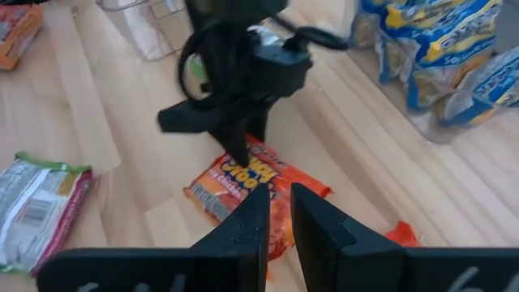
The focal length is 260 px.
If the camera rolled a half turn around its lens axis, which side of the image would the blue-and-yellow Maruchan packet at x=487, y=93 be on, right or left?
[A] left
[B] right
A
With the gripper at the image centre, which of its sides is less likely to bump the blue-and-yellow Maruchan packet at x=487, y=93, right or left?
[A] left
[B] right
A
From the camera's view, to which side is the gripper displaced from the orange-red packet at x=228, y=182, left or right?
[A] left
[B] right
B
